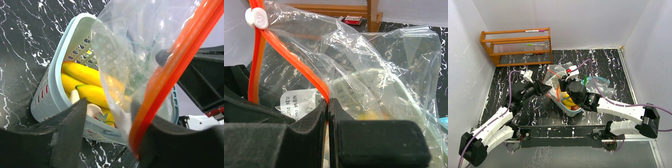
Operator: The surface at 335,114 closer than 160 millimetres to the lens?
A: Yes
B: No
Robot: A
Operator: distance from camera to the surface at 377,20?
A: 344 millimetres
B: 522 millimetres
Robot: B
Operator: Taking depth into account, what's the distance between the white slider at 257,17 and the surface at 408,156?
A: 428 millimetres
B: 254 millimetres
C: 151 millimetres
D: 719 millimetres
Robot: C
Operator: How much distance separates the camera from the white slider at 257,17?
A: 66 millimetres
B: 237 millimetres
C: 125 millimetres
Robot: C
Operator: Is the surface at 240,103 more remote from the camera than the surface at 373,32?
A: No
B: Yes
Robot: A
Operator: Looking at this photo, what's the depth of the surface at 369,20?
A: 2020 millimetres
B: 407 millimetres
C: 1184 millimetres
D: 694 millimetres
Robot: B
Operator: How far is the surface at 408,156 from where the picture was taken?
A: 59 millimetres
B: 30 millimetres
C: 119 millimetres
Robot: B
